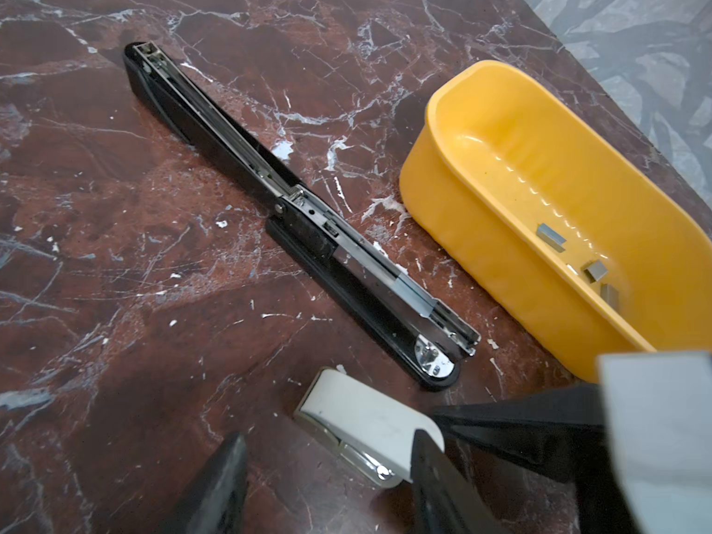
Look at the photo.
- camera to the grey strip at pixel x=412, y=293 longer than camera to the yellow tray at pixel x=486, y=244?
A: No
B: Yes
- A: No
- Quick one: the cream mini stapler at pixel x=365, y=423 or the long black stapler at pixel x=298, y=219, which is farther out from the camera?
A: the cream mini stapler
B: the long black stapler
- B: the long black stapler
- When you look at this picture and think about how far things are from the camera, which would you say is nearer, the spot at pixel x=347, y=364 or the spot at pixel x=246, y=434?
A: the spot at pixel x=347, y=364
B: the spot at pixel x=246, y=434
- B: the spot at pixel x=246, y=434
- Estimate how far from the lens the spot at pixel x=129, y=326 is.
A: 296 mm
B: 151 mm
- B: 151 mm
